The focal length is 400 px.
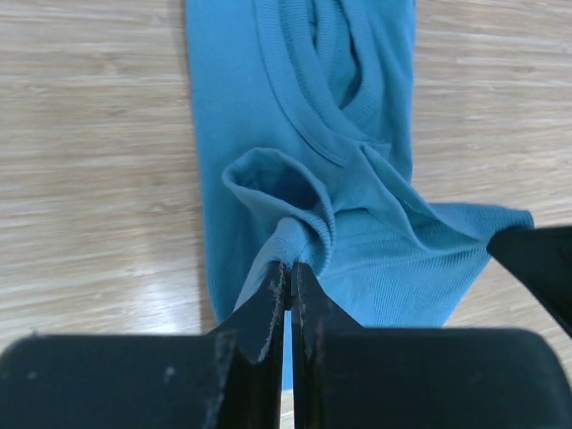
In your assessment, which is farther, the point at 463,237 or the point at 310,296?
the point at 463,237

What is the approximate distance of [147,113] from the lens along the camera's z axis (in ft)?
0.741

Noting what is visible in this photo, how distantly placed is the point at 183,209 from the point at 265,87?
8.8cm

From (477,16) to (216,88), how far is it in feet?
0.709

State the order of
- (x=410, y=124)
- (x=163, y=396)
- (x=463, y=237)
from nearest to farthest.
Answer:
(x=163, y=396), (x=463, y=237), (x=410, y=124)

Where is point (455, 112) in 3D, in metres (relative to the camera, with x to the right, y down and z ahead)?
(0.131, -0.079, 0.302)

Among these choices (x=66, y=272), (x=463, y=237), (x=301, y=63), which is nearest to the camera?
(x=463, y=237)

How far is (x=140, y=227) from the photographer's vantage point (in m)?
0.231

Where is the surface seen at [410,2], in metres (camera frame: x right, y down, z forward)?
(0.084, -0.142, 0.262)

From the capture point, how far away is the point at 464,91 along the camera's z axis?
11.93 inches

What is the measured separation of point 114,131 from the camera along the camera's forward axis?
221 mm

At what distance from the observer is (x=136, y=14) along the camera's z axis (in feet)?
0.717

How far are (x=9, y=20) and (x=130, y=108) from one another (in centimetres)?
6.7

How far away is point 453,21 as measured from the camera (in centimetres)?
29.2

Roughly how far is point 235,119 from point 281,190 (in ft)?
0.162

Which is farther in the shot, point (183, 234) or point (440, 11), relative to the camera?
point (440, 11)

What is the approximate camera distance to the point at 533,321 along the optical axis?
1.180 ft

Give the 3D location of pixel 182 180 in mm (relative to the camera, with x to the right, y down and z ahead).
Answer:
(-61, -20, 236)

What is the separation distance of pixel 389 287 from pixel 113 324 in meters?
0.160

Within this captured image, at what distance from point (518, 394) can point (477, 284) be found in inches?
13.20

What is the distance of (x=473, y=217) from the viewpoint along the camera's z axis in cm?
19.6

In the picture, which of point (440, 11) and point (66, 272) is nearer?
point (66, 272)

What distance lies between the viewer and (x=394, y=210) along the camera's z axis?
0.196m
